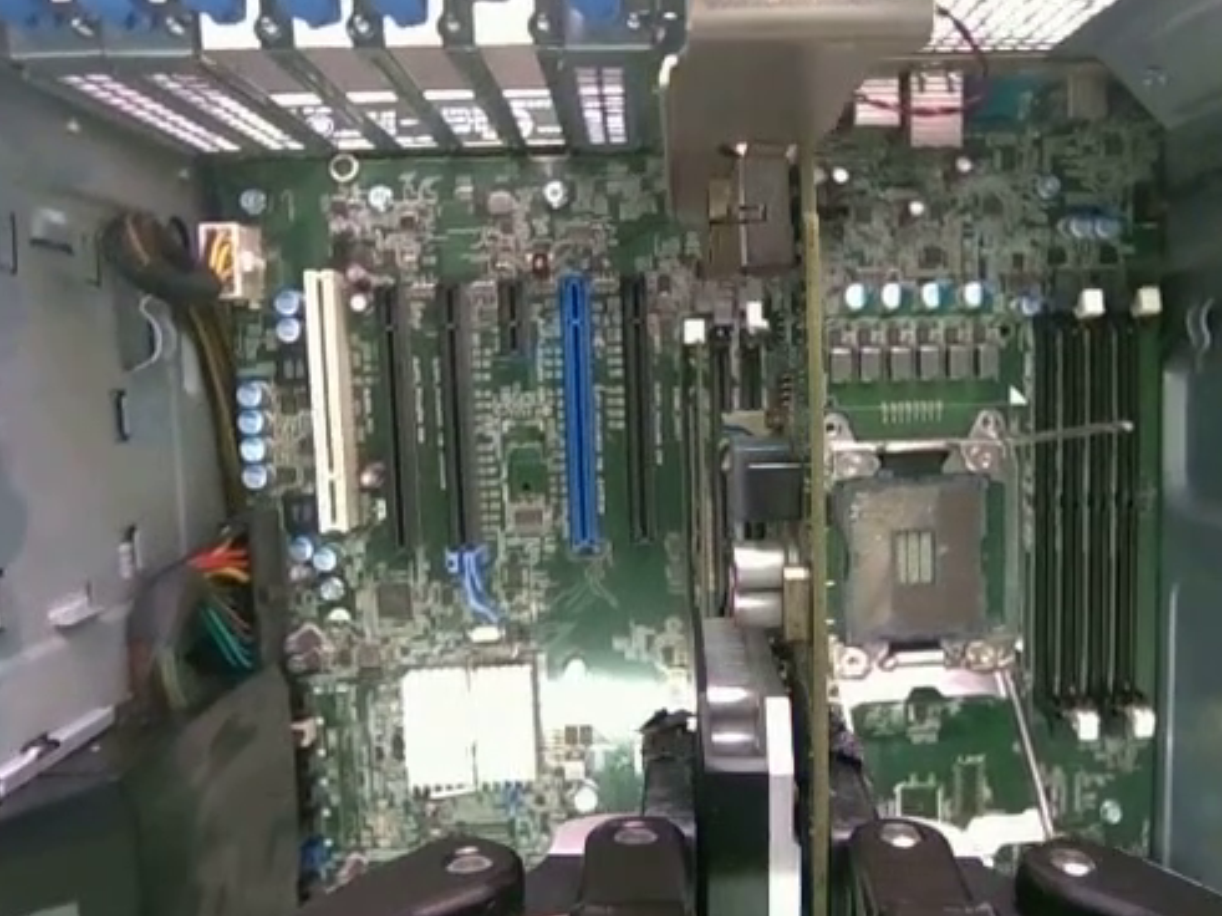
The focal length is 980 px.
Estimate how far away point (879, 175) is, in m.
0.334
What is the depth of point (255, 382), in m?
0.322
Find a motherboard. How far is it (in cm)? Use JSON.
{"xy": [501, 384], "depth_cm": 33.2}
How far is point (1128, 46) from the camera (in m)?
0.272
